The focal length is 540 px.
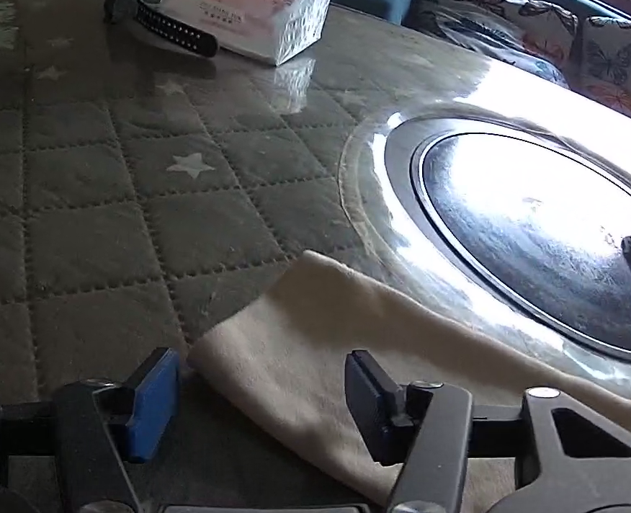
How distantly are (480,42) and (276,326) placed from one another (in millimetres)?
1700

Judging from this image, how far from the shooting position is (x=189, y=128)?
0.29 metres

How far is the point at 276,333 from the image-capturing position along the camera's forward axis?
17.8cm

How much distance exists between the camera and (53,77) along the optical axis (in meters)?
0.31

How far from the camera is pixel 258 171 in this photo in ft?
0.89

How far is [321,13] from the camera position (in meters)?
0.42

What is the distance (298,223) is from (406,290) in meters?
0.06

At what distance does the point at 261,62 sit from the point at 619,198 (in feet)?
0.99

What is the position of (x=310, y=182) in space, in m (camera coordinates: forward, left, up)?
(0.274, 0.003, 0.038)

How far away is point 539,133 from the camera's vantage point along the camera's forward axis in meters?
0.43

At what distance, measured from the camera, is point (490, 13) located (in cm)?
168.2

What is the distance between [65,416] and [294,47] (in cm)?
37.9

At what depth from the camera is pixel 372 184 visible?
0.949 feet

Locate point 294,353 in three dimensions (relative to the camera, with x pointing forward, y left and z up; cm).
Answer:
(17.6, 0.7, -3.2)

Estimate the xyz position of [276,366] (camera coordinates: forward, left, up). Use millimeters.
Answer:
(168, 12, -35)

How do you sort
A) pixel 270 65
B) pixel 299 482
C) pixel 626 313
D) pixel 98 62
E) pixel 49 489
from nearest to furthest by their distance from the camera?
1. pixel 49 489
2. pixel 299 482
3. pixel 626 313
4. pixel 98 62
5. pixel 270 65

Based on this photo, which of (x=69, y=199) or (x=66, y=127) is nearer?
(x=69, y=199)

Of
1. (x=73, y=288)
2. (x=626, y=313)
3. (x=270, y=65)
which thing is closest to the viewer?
(x=73, y=288)

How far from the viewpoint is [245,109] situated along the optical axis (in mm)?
324

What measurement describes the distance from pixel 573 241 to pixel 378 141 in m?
0.14

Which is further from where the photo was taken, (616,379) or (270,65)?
(270,65)

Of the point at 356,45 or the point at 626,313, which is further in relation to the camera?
the point at 356,45

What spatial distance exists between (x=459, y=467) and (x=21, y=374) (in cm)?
13.5
